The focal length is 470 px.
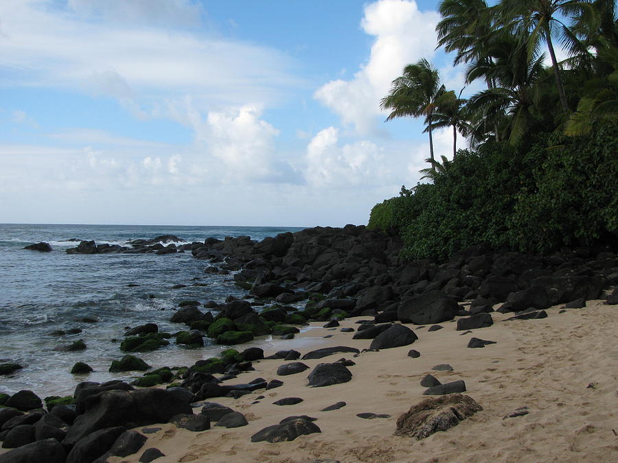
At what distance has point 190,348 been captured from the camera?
912 centimetres

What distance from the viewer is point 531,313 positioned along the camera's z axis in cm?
792

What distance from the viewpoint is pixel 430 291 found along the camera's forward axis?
392 inches

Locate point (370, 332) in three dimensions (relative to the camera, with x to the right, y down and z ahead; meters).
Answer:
(1.12, 1.85, 8.62)

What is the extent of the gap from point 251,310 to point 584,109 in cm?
1249

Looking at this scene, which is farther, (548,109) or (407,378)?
(548,109)

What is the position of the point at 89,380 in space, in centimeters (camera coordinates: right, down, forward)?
(-331, 225, 711)

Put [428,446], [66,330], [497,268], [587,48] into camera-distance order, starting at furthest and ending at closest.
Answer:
[587,48]
[497,268]
[66,330]
[428,446]

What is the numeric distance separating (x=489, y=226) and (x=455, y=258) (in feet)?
5.32

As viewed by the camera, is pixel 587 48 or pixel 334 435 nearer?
pixel 334 435

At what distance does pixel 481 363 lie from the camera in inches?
215

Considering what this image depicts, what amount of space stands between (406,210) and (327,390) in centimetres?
1816

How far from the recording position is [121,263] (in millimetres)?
28266

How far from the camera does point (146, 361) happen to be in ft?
26.9

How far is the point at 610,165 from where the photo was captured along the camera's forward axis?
11.8 metres

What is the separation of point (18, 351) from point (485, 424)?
874 cm

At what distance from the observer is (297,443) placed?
3.72 metres

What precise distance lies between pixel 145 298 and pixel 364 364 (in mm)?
10206

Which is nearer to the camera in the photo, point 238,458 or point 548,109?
point 238,458

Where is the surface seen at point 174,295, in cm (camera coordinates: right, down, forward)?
(-450, 216, 1573)

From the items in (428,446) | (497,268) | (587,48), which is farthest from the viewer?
(587,48)

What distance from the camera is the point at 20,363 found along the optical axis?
320 inches

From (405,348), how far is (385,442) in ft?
12.4
